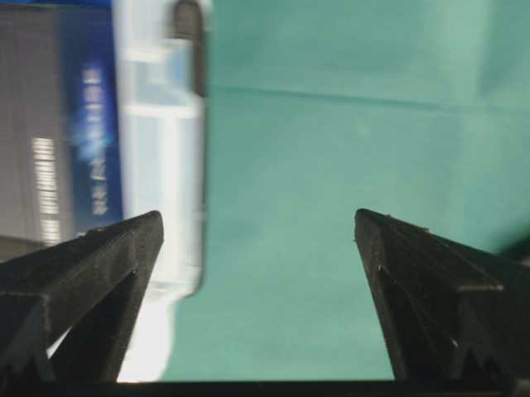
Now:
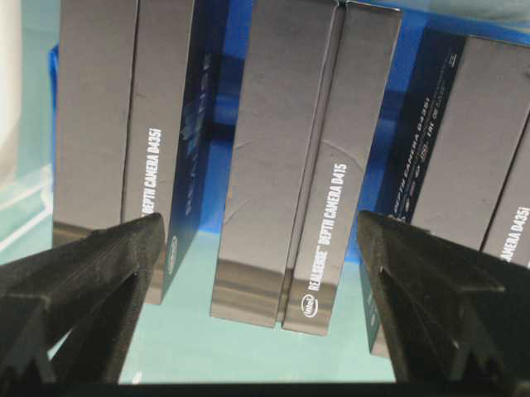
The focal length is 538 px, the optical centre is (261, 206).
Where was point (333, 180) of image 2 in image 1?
out of view
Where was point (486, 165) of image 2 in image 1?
out of view
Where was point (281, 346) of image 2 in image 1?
hidden
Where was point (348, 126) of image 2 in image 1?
out of view
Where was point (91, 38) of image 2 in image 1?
out of view
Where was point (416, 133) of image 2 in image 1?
out of view
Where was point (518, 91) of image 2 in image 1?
out of view
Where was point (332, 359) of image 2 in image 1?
hidden
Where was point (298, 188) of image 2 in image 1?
out of view
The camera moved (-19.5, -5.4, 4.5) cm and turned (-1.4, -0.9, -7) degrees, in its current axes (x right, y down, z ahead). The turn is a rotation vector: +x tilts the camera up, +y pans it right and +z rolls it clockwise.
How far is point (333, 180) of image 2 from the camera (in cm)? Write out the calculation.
In image 1: out of view, so can't triangulate
Depth: about 20.9 cm
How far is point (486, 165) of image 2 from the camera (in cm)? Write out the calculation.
In image 1: out of view, so can't triangulate
Depth: about 20.3 cm
